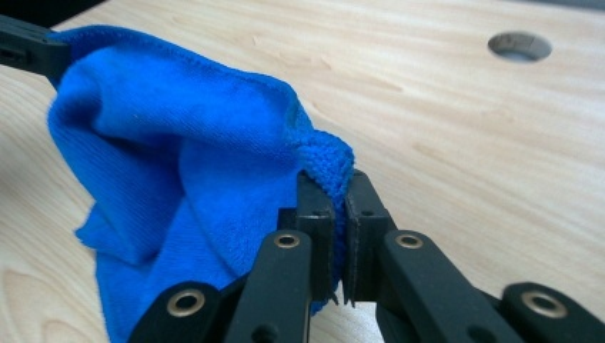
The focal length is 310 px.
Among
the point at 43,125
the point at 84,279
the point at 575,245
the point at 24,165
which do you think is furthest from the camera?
the point at 43,125

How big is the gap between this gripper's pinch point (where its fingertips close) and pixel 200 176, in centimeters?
8.7

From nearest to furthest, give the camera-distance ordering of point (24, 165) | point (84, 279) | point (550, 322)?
1. point (550, 322)
2. point (84, 279)
3. point (24, 165)

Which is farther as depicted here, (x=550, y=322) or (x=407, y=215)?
(x=407, y=215)

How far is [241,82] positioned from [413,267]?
0.134 m

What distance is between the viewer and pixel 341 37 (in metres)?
0.324

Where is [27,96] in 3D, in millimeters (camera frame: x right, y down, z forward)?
(-298, -81, 335)

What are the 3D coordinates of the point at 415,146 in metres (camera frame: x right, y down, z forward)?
(0.081, -0.018, 0.221)

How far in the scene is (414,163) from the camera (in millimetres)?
212

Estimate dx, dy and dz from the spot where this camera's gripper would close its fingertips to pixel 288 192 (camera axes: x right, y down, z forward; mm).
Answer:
(-15, 3, 28)

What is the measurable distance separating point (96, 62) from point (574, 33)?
15.04 inches

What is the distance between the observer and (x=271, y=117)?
0.145 metres

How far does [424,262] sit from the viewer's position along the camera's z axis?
0.062 metres

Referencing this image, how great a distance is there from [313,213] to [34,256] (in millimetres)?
225

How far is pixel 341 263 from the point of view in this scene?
0.285ft

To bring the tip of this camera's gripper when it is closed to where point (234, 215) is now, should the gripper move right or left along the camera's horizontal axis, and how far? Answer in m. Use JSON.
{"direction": "left", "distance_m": 0.043}

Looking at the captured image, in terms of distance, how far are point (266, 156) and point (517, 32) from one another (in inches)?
11.53

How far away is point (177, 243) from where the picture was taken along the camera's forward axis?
185 millimetres

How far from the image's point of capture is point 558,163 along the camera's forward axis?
197 mm

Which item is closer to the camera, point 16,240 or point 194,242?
point 194,242

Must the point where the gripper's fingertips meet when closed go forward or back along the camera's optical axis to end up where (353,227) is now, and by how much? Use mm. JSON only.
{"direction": "back", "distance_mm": 35}

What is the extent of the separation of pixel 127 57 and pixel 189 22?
0.257m

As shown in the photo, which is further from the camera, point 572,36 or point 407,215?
point 572,36

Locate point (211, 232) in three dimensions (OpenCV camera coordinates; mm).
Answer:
(-47, 32, 163)

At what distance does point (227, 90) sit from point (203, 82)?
0.016m

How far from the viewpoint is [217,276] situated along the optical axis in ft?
0.541

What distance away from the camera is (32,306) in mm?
183
